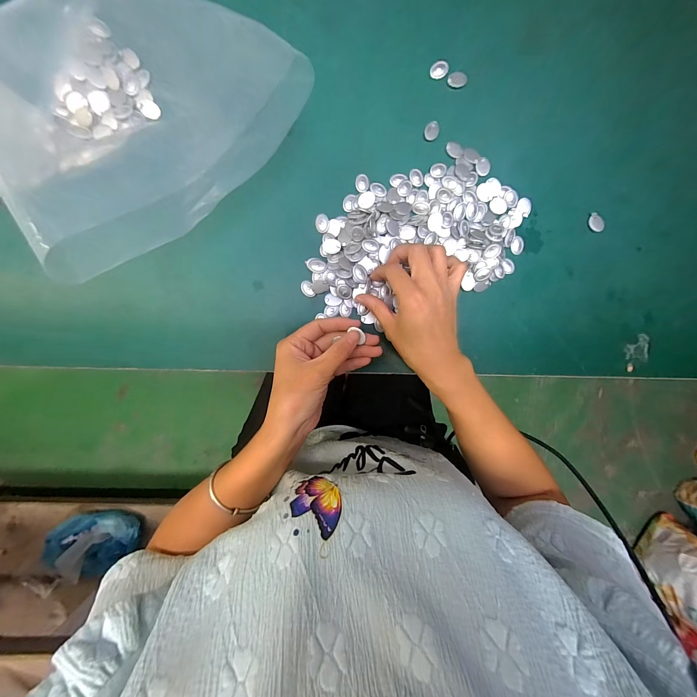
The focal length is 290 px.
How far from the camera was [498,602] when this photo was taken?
0.166m

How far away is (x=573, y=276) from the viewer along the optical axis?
1.148 feet

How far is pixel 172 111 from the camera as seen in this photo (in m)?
0.284

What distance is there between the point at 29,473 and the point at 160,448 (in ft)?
1.604

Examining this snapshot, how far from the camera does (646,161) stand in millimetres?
333

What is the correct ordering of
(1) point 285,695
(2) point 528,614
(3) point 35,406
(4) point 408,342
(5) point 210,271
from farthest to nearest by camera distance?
(3) point 35,406 > (5) point 210,271 > (4) point 408,342 > (2) point 528,614 > (1) point 285,695

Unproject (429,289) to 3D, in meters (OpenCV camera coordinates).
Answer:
(0.072, -0.053, 0.264)

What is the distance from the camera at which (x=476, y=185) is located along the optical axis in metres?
0.320

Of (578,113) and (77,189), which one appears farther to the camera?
(578,113)

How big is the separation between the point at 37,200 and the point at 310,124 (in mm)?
282

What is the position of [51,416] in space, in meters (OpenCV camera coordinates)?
(-1.111, 0.253, 1.099)

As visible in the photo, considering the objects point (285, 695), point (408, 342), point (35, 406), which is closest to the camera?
point (285, 695)

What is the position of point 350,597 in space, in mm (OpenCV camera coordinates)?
(1, 145, 171)

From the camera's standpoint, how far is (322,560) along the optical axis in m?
0.181

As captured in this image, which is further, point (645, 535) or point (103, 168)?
point (645, 535)

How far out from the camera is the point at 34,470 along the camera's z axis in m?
1.097

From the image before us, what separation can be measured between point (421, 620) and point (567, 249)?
384 mm

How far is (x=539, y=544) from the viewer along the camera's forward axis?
0.840ft

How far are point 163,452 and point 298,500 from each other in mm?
1153

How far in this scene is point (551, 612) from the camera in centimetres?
17.2

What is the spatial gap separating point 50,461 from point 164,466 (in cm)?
41.7

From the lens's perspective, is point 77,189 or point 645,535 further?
point 645,535

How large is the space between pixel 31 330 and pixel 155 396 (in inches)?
33.49
